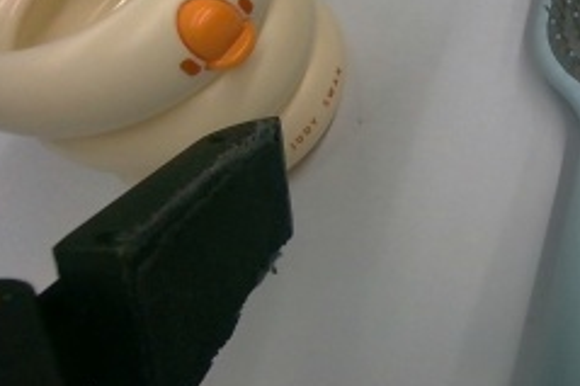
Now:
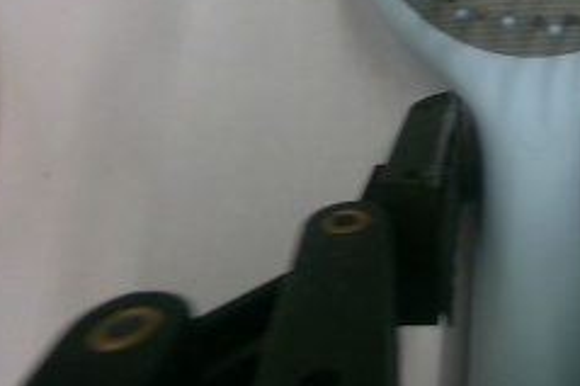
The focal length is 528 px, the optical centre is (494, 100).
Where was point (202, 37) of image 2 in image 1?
[447, 74]
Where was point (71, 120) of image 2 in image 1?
[377, 102]
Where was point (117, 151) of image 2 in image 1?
[396, 121]
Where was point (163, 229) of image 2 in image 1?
[413, 161]
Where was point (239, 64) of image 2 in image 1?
[463, 89]
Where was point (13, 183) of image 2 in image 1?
[345, 127]
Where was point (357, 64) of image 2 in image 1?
[523, 98]
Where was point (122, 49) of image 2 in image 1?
[407, 74]
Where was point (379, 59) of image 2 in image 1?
[535, 98]
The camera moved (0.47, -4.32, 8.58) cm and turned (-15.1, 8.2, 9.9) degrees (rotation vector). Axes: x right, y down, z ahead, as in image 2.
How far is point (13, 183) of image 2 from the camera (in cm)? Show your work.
Match in image 1: (345, 127)
Lens distortion: too large to triangulate
Depth by eye ≈ 11.0 cm
